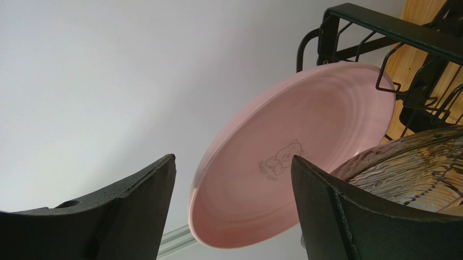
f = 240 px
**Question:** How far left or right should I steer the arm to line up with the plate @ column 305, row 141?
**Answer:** I'd say 0.063 m right.

